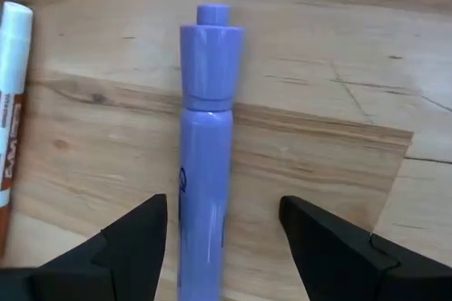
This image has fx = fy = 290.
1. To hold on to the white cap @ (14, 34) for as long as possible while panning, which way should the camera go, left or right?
Left
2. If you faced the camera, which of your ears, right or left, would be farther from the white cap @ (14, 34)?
Left
